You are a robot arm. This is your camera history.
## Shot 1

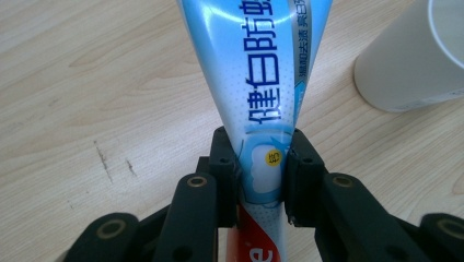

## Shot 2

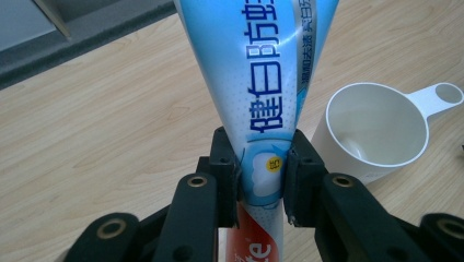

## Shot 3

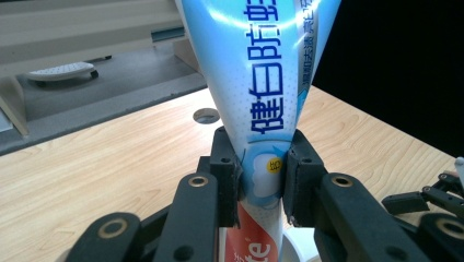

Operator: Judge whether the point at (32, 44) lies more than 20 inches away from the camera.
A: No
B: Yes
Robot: B
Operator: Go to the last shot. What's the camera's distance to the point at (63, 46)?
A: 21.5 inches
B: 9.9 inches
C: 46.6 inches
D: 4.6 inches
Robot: C
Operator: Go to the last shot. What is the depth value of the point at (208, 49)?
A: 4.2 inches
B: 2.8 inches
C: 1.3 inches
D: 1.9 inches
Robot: B
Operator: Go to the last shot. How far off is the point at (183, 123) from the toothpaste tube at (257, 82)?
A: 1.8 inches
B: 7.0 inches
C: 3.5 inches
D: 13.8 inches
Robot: D
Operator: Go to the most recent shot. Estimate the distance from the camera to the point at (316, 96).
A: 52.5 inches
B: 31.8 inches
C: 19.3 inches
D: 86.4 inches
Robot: C
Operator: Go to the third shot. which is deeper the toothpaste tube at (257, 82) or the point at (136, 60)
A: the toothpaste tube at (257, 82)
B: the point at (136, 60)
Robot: B
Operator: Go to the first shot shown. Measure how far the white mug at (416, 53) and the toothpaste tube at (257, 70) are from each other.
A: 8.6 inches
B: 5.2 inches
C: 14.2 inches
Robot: B
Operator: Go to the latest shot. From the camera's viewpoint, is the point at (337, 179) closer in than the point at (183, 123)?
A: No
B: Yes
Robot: B
